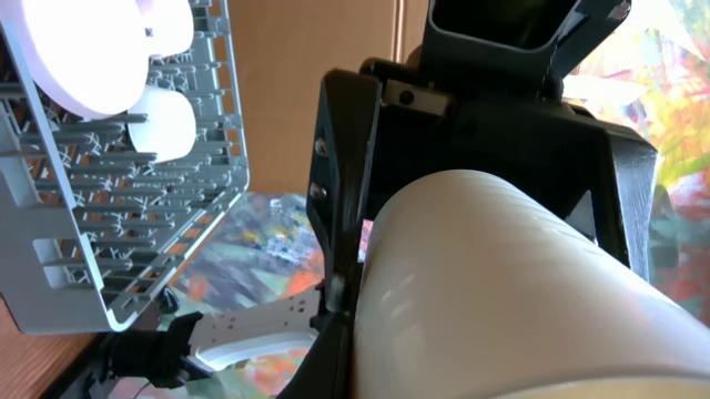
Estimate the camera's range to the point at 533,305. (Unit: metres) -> Roughly 0.054 m.
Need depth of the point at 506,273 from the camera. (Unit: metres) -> Roughly 0.063 m from the viewpoint.
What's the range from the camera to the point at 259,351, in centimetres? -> The depth is 42.7 cm.
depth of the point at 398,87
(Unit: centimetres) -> Its depth is about 14.4 cm.
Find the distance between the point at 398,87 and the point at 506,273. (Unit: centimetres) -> My estimate is 10.0 cm.
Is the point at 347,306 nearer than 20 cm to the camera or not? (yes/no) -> yes
